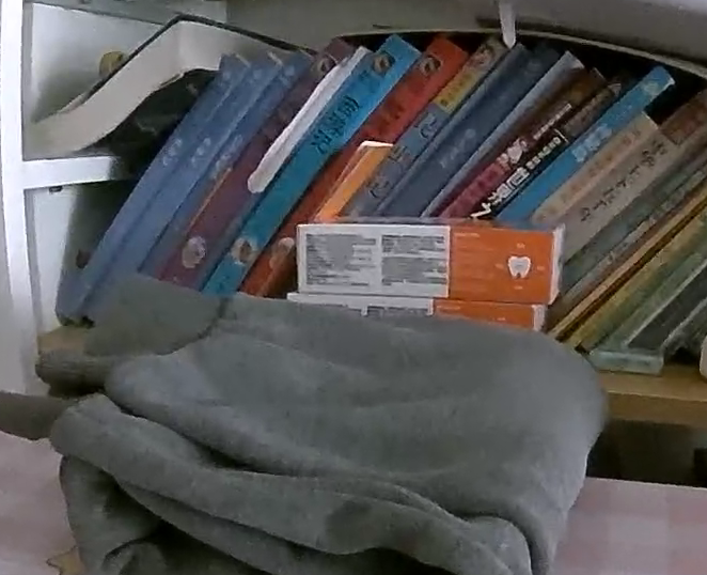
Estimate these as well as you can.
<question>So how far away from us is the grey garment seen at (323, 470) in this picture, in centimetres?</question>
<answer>Around 26.0 centimetres</answer>
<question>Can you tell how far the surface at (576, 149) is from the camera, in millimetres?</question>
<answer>Around 446 millimetres</answer>
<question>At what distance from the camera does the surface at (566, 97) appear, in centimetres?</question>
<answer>Around 44.6 centimetres</answer>
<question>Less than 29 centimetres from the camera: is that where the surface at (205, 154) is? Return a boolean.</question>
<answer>False</answer>
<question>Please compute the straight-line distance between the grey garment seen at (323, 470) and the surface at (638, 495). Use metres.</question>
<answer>Around 0.179 metres</answer>
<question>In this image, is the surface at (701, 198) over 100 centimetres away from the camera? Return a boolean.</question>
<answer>False</answer>
